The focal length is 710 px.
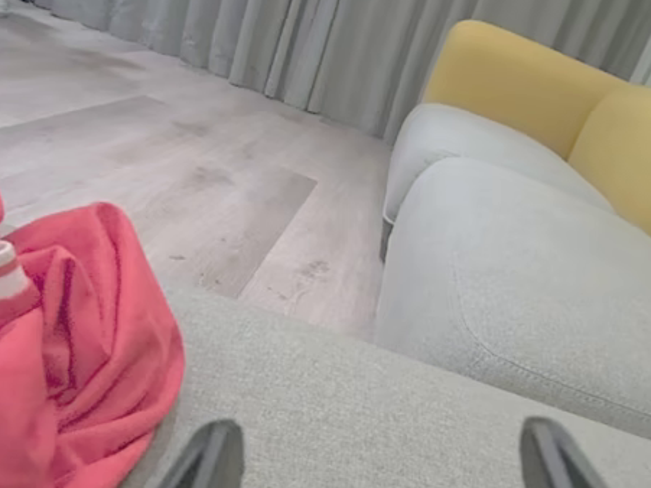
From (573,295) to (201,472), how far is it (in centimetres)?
75.8

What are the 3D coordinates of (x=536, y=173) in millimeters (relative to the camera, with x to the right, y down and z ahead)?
(522, -169, 1772)

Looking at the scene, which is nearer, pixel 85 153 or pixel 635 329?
pixel 635 329

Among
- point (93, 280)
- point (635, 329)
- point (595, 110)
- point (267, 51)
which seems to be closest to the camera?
point (93, 280)

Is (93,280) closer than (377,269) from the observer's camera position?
Yes

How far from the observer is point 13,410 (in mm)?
190

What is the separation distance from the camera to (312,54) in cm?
376.4

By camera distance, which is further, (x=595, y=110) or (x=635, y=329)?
(x=595, y=110)

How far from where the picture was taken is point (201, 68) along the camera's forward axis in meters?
3.80

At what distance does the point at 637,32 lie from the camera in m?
3.57

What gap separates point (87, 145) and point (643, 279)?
150.4 centimetres

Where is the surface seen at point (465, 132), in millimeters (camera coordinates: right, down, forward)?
(411, -317, 2126)

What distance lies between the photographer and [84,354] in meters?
0.24

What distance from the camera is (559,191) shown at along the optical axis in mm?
1578

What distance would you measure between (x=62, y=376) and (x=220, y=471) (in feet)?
0.53

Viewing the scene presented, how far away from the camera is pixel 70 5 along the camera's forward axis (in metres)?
3.82

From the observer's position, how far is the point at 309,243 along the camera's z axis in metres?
1.84

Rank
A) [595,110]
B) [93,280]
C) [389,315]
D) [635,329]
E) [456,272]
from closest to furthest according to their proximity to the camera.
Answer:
[93,280]
[635,329]
[456,272]
[389,315]
[595,110]

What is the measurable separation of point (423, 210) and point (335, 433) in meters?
0.96

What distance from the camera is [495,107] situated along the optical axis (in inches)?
111.36

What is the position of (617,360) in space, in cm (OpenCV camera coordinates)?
(28.7, 11.2, 66.7)

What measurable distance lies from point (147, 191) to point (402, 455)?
1565 millimetres

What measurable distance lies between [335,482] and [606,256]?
2.826 ft
